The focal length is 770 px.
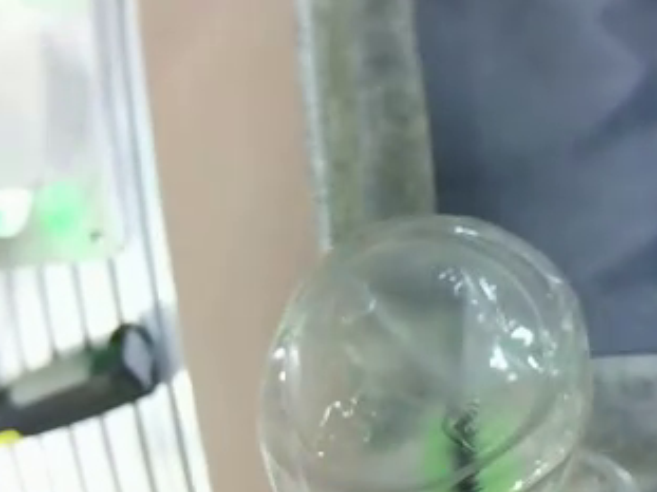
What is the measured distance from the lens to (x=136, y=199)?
1.699 feet

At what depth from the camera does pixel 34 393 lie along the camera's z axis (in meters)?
0.515

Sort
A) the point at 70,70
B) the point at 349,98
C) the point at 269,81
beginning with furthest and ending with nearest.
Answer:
1. the point at 70,70
2. the point at 269,81
3. the point at 349,98

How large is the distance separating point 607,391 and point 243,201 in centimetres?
18.4

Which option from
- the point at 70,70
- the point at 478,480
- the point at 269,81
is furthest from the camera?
the point at 70,70

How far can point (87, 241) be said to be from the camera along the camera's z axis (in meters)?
0.517

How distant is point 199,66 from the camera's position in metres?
0.350

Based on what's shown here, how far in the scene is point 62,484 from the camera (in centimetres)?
56.4

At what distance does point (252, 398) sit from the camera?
0.366 metres

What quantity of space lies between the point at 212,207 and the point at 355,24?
0.106m

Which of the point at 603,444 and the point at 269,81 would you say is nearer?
the point at 603,444

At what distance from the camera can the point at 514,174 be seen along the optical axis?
0.322m

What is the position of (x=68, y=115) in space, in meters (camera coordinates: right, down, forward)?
(-0.175, -0.087, 0.497)

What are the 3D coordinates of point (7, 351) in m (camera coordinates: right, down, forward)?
(-0.235, 0.075, 0.531)

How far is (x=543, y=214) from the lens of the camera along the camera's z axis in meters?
0.321

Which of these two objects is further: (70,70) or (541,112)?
(70,70)

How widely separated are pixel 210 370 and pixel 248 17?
0.165 meters

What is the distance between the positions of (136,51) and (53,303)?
0.182 meters

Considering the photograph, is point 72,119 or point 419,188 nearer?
point 419,188

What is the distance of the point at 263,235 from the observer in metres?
0.354

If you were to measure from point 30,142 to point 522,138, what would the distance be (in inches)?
12.52

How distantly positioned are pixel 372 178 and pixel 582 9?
0.378ft

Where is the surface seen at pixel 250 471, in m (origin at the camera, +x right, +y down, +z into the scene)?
(-0.040, 0.110, 0.372)
